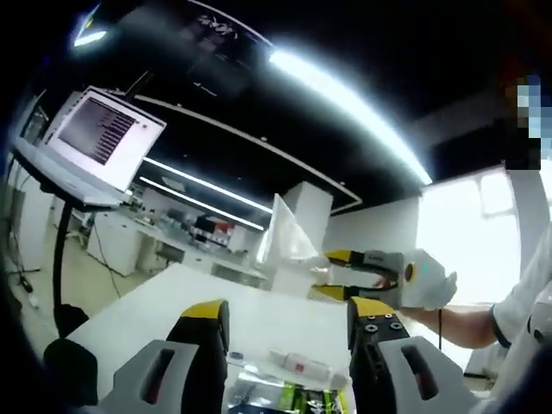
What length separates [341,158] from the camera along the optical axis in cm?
262.0

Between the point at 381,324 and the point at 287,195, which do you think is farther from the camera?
the point at 287,195

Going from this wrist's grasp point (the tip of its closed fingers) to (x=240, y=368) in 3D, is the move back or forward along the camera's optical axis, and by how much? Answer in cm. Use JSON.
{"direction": "forward", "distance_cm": 7.0}

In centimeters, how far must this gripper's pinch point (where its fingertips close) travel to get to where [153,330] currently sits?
24.8

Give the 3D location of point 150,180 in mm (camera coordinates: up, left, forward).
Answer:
(1169, 4213, 4565)

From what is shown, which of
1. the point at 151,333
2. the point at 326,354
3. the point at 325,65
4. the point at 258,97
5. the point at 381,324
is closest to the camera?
the point at 381,324

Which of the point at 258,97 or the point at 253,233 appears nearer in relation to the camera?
the point at 258,97

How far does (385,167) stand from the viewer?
2447mm

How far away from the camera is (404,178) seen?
8.148 ft

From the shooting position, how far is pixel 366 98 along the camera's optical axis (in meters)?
1.591

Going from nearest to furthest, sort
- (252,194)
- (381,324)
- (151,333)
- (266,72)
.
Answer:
(381,324) → (151,333) → (266,72) → (252,194)

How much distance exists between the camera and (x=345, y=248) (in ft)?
11.484

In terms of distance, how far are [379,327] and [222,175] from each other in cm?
443.8

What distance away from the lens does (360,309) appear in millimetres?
83

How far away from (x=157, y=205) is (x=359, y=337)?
5.946 meters

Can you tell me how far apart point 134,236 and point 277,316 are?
245.2cm

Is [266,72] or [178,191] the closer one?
[266,72]

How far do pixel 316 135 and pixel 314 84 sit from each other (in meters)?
0.976

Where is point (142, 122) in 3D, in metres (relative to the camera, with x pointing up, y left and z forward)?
(0.262, 0.387, 0.336)

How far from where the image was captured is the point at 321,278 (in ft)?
0.790

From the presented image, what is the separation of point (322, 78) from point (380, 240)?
2612mm

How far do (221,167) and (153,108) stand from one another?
207.4 centimetres

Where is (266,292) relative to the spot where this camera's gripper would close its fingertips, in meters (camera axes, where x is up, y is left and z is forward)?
(-0.408, 0.102, 0.926)

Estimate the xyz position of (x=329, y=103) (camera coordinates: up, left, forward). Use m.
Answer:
(1.376, -0.541, 1.838)

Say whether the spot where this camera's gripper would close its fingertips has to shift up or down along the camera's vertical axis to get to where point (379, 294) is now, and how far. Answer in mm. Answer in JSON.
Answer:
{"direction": "down", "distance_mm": 60}

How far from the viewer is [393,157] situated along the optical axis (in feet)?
7.258

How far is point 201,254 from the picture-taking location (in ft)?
7.418
